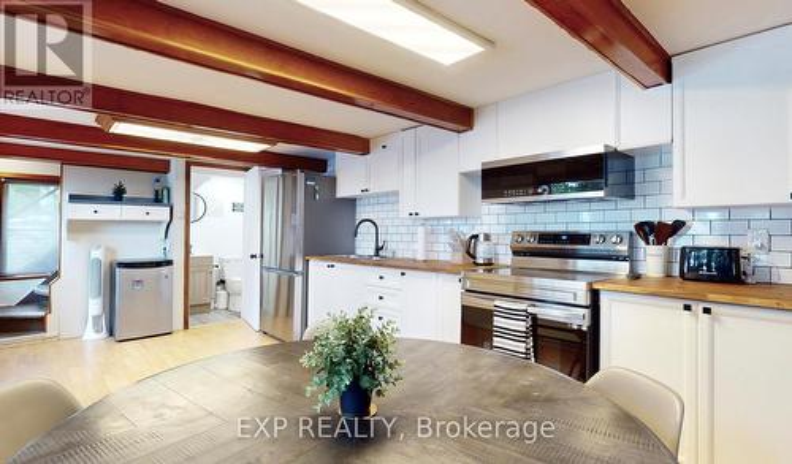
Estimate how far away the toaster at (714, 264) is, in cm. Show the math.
Edges: (679, 262), (750, 265)
Physical span ≈ 37.2 cm
Apparent span = sqrt((750 - 679)^2 + (265 - 262)^2) = 71 px
Focal length ≈ 400 px
Distance from the camera = focal length * physical span / apparent span = 400 * 37.2 / 71 = 209.6 cm
